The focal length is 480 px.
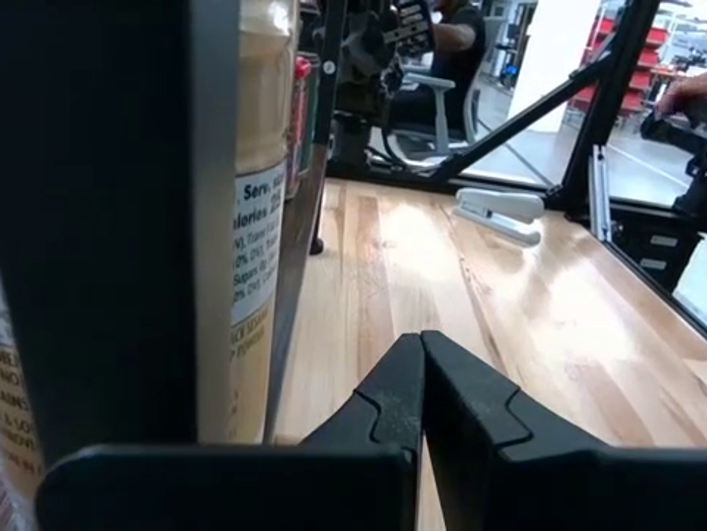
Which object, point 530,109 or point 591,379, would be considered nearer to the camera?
point 591,379

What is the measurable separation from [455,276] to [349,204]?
7.96 inches

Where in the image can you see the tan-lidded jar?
[251,221]

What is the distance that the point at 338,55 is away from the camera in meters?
0.466

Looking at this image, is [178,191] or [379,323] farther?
[379,323]

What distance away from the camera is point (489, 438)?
0.061 m

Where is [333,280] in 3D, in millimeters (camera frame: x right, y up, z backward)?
(-18, -15, -449)

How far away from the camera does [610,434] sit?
1.037 feet

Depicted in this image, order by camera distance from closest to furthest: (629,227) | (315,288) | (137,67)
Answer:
(137,67) → (315,288) → (629,227)

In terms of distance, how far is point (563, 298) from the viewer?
1.590ft

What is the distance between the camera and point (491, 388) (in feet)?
0.242

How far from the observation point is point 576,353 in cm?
40.0

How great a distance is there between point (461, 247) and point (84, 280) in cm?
53.5

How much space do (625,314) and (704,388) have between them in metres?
0.110

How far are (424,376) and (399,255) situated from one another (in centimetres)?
43.6

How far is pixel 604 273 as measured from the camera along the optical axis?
56.0cm

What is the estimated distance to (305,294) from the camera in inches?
16.57

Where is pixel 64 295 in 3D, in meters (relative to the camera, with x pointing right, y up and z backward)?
(-0.036, -0.004, -0.061)
